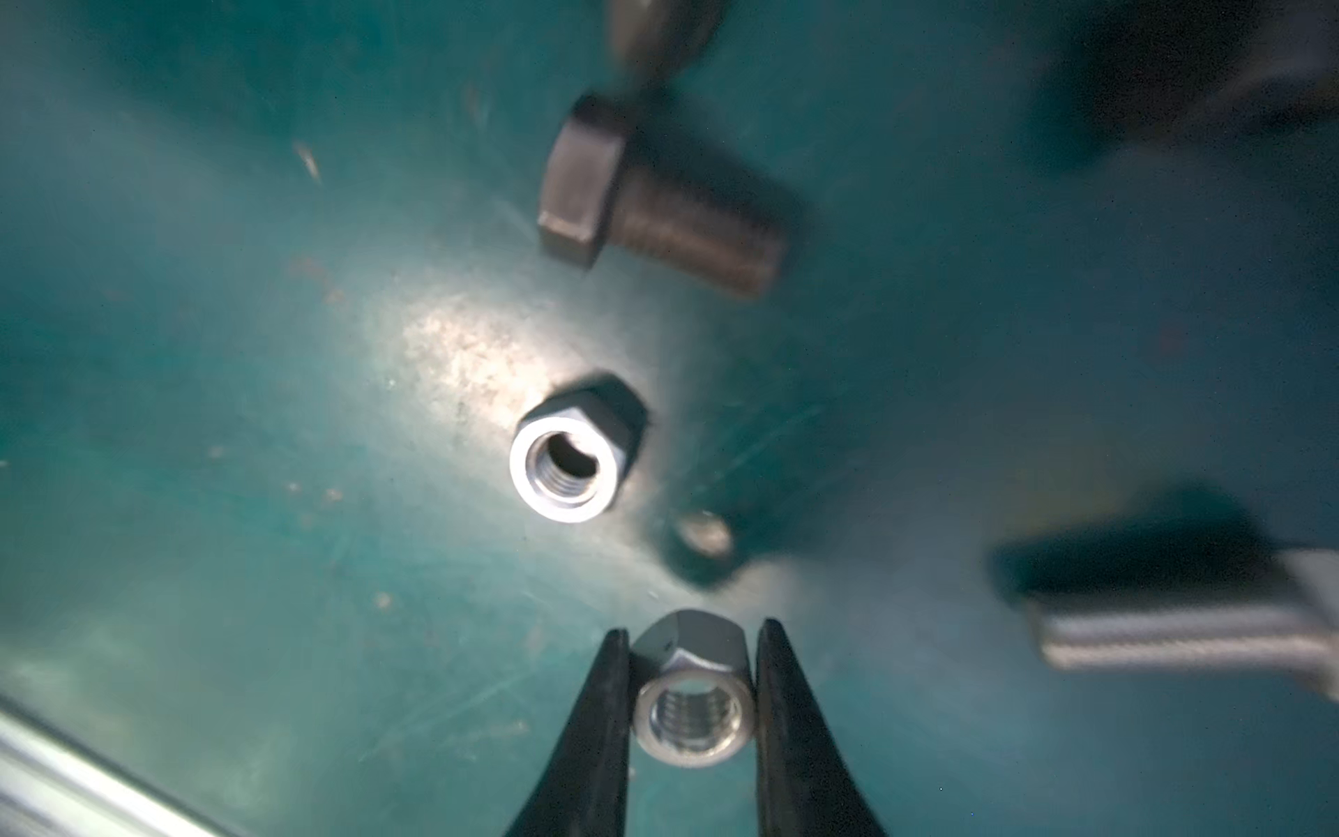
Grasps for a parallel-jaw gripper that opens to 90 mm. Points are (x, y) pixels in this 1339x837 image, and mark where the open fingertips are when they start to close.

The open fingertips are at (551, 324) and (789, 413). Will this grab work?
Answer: No

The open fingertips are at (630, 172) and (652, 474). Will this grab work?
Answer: No

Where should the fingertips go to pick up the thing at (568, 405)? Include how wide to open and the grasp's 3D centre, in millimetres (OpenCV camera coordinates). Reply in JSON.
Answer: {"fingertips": [[488, 377], [655, 515]], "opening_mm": 47, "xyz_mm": [-21, 9, 105]}

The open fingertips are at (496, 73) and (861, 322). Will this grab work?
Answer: Yes

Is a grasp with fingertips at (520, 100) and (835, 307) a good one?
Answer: Yes

